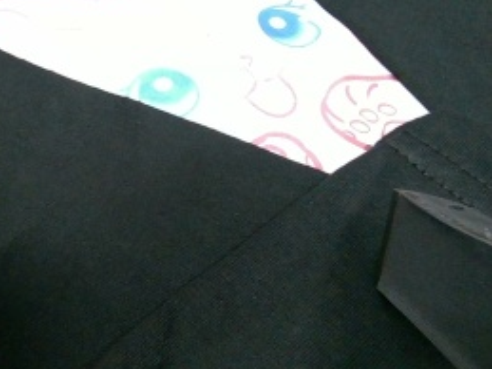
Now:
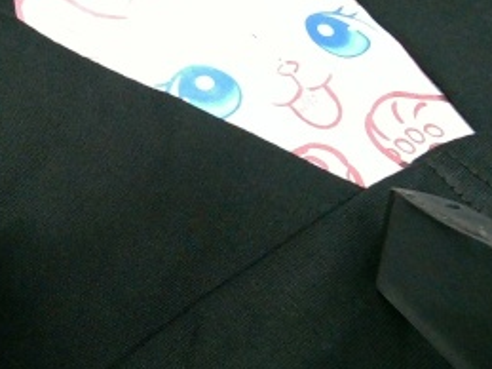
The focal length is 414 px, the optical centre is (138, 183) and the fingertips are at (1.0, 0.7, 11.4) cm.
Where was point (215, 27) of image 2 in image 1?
[171, 30]
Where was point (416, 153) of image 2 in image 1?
[371, 133]
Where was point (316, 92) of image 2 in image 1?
[271, 83]
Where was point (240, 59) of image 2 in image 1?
[197, 59]
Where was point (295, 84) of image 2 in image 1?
[250, 77]
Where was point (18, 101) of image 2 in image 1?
out of view
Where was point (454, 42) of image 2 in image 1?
[400, 23]
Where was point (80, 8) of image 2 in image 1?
[40, 23]
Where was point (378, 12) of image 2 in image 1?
[327, 1]
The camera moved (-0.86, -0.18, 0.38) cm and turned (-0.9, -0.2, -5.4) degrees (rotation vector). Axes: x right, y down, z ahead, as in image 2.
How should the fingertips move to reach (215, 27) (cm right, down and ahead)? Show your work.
In image 1: (171, 30)
Lens distortion: small
Corrected for the turn = (171, 30) rotated by (0.9, 0.2, 5.4) degrees = (187, 26)
Shift in x = 187 - 215 = -28 px
Pixels from centre = 187 - 138 = 49 px
Depth = (focal length · move right - pixels from centre · move ahead) / shift = (414 · (-0.86) - 49 · 0.38) / (-28) = (-356.04 - 18.62) / (-28) = -374.66 / (-28) = 13.4 cm
Right of the camera = (x - centre x) · depth / focal length = (215 - 138) · 13.4 / 414 = 2.5 cm
Down from the camera = (y - centre y) · depth / focal length = (27 - 183) · 13.4 / 414 = -5.0 cm
From the fingertips = (right, down, depth) - fingertips = (2.5, -5.0, 13.4) - (1.0, 0.7, 11.4) = (1.5, -5.7, 2.0) cm
Is that point where the fingertips would close? no
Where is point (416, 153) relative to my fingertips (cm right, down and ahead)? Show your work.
In image 1: (371, 133)
Lens distortion: small
Corrected for the turn = (371, 133) rotated by (0.9, 0.2, 5.4) degrees = (377, 149)
Shift in x = 377 - 416 = -39 px
Pixels from centre = 377 - 138 = 239 px
Depth = (focal length · move right - pixels from centre · move ahead) / shift = (414 · (-0.86) - 239 · 0.38) / (-39) = (-356.04 - 90.82) / (-39) = -446.86 / (-39) = 11.5 cm
Right of the camera = (x - centre x) · depth / focal length = (416 - 138) · 11.5 / 414 = 7.7 cm
Down from the camera = (y - centre y) · depth / focal length = (153 - 183) · 11.5 / 414 = -0.8 cm
From the fingertips = (right, down, depth) - fingertips = (7.7, -0.8, 11.5) - (1.0, 0.7, 11.4) = (6.7, -1.5, 0.1) cm
Is that point where the fingertips would close? no
